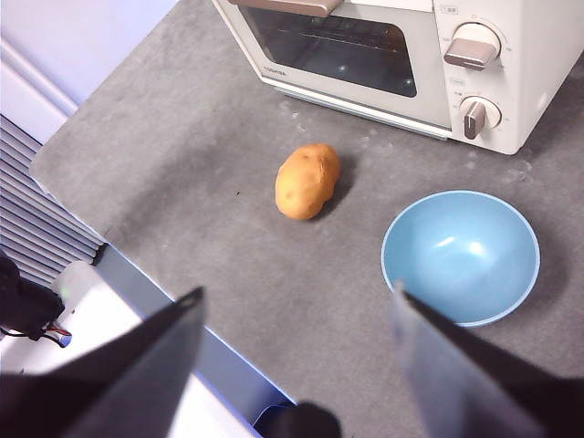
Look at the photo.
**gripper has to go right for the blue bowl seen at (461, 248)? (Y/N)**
Y.

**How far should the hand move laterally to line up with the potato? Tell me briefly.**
Roughly 0.011 m right for the potato.

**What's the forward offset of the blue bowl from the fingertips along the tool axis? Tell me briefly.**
About 0.236 m.

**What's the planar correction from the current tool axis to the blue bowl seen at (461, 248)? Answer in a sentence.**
It's 0.153 m right and 0.096 m down.

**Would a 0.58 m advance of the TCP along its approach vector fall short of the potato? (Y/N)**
N.

